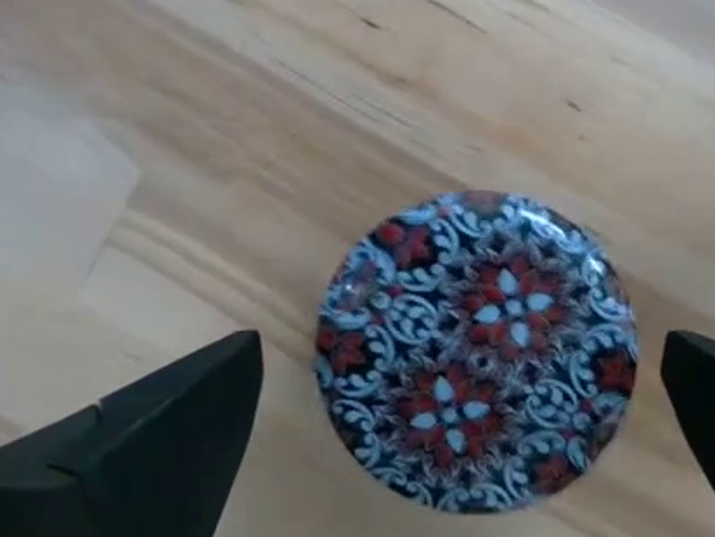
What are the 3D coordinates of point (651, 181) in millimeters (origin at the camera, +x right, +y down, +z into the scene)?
(76, -23, 138)

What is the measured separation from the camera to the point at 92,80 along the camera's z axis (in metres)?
0.156

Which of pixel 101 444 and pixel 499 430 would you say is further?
pixel 499 430

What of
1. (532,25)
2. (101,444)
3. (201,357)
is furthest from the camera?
(532,25)

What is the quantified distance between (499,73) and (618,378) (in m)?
0.084

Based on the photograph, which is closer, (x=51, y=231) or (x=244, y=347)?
(x=244, y=347)

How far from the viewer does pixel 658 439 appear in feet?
0.445

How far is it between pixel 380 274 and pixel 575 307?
0.120ft

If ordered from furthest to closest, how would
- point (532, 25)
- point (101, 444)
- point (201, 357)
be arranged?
point (532, 25)
point (201, 357)
point (101, 444)

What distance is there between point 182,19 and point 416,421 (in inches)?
4.75

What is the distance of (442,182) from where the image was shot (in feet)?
0.473

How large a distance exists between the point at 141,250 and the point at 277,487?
0.231 feet

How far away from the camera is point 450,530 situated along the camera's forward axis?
141mm

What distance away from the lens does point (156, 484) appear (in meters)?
0.075

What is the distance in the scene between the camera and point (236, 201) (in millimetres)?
151

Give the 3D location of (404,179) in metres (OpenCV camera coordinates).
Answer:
(0.012, -0.023, 0.146)

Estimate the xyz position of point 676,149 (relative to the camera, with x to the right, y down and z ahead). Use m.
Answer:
(0.082, -0.031, 0.137)

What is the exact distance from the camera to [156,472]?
0.245 feet

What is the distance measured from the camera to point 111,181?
15.5 centimetres

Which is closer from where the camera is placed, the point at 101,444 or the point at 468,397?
the point at 101,444

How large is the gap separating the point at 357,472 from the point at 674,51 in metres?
0.136

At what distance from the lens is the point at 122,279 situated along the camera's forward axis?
6.06 inches

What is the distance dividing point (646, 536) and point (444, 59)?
132 mm
